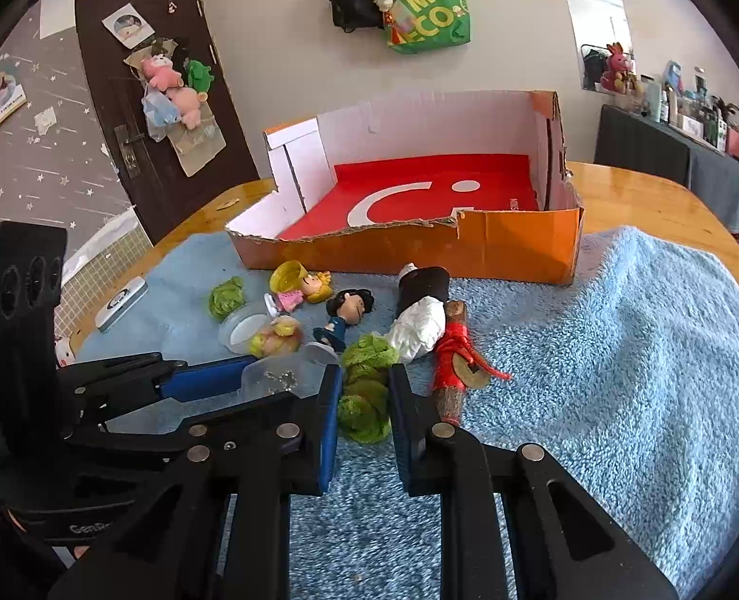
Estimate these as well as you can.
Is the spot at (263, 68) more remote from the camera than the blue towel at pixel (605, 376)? Yes
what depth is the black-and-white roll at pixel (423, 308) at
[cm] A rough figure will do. 14 centimeters
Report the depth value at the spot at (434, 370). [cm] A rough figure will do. 14 centimeters
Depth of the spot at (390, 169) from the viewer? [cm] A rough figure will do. 36 centimeters
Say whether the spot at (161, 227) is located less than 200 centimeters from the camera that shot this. Yes
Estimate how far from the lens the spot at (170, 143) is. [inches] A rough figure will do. 40 inches
